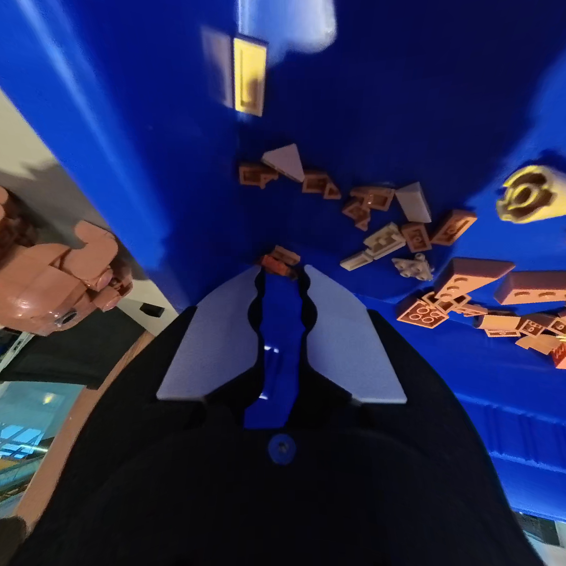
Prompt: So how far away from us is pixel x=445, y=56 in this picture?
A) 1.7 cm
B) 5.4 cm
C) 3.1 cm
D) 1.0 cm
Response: B

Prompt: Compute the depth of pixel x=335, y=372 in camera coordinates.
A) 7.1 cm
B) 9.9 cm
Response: A

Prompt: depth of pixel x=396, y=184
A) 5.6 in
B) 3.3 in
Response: B

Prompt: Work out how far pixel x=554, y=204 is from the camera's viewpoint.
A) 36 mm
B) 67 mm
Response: B

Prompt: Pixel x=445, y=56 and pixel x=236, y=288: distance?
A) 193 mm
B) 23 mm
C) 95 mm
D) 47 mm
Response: C

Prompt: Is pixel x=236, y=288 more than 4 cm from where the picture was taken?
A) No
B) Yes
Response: B

